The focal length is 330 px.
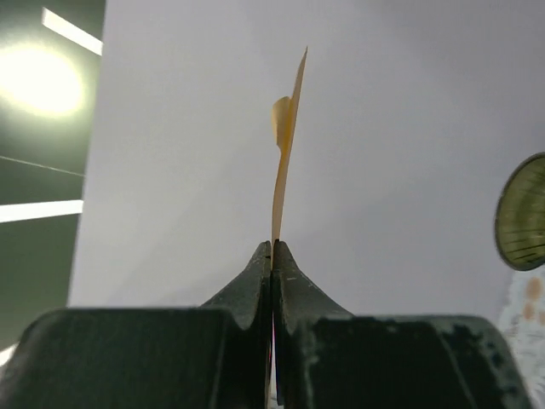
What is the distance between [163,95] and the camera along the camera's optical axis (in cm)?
71.9

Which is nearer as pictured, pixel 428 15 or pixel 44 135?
pixel 428 15

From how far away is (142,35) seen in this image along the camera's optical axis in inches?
27.99

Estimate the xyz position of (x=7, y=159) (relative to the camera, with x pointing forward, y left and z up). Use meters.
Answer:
(1.130, 0.926, 0.156)

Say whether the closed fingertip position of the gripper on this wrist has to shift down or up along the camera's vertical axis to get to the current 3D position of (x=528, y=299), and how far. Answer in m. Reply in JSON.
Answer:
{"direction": "down", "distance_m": 0.145}

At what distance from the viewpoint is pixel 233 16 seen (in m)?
0.676

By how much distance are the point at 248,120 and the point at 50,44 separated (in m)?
0.975

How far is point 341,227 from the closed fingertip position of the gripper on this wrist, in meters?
0.555

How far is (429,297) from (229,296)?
68.8 centimetres

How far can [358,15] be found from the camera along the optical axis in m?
0.637

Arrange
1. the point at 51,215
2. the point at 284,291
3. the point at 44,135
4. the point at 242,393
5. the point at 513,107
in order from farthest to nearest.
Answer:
1. the point at 51,215
2. the point at 44,135
3. the point at 513,107
4. the point at 284,291
5. the point at 242,393

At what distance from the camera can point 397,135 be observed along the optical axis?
650 mm

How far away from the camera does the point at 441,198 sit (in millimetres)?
649

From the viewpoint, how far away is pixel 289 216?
0.703 metres

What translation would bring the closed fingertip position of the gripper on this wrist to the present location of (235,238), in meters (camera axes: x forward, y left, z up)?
(0.577, 0.089, -0.051)

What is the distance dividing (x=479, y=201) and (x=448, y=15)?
35.2 centimetres

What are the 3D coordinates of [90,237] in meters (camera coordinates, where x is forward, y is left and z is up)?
(0.787, 0.444, -0.076)

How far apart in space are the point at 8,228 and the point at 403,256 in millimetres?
1364

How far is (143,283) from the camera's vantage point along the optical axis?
77.7 cm

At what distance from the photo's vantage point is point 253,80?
684 millimetres

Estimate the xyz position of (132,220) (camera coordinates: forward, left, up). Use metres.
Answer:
(0.763, 0.333, -0.034)

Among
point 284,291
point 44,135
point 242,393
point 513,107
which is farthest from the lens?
point 44,135

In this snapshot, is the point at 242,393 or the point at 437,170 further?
the point at 437,170

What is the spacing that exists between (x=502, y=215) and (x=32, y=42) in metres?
1.436

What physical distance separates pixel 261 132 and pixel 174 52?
0.253 meters

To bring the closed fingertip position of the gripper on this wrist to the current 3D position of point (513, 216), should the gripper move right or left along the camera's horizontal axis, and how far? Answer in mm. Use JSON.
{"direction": "right", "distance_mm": 241}

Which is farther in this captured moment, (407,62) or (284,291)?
(407,62)
